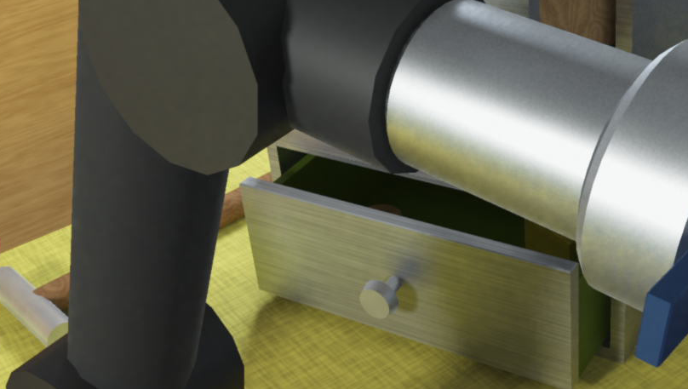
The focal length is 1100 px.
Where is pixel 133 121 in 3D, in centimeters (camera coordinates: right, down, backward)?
(-6.8, -2.3, -35.4)

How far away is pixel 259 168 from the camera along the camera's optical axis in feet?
3.45

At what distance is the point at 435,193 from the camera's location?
37.60 inches

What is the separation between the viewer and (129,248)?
410 millimetres

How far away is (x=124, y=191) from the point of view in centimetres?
38.9

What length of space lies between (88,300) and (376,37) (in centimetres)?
20.3

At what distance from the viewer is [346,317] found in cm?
82.1

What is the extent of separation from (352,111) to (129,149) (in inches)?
4.15

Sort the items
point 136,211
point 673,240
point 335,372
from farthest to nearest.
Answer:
point 335,372
point 136,211
point 673,240

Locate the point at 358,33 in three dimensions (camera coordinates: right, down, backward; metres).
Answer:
(0.004, -0.043, -0.297)

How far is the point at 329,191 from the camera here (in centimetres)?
90.3

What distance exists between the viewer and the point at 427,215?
3.040ft

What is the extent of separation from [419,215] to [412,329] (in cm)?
16.2

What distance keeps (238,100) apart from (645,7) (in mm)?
397

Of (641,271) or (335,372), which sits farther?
(335,372)

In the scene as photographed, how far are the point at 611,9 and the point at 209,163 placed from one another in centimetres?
37.9

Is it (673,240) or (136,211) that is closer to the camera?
(673,240)

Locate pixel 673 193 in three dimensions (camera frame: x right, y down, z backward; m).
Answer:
(0.072, 0.000, -0.242)

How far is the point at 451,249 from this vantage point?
72.5cm

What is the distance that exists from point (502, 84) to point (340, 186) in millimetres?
639

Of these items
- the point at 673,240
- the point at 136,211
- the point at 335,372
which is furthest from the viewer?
the point at 335,372

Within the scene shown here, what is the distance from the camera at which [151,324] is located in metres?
0.45

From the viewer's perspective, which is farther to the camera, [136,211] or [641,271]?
[136,211]
